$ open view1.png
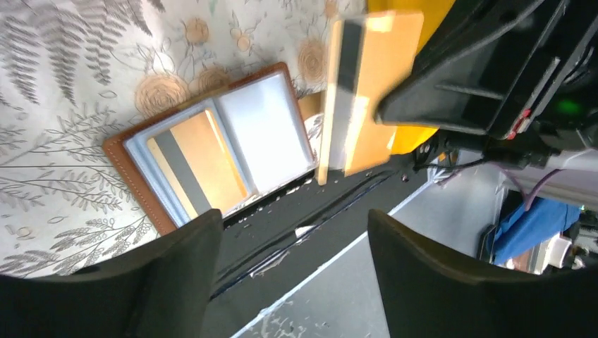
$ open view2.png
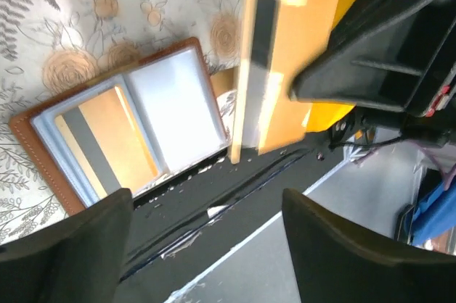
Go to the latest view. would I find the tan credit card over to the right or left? Left
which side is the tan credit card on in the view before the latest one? Left
